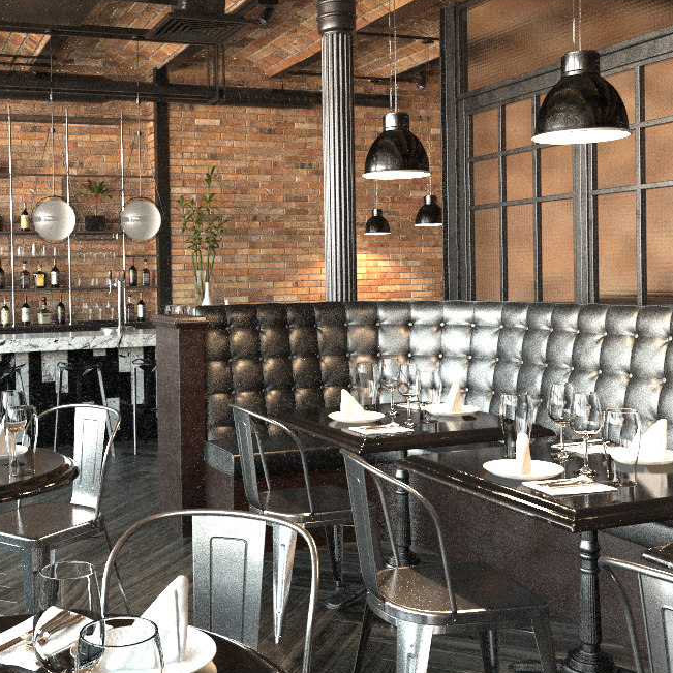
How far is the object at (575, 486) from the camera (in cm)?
258.9
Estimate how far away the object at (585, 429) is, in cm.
275.0
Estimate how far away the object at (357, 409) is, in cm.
382.2
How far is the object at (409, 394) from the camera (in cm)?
366.9
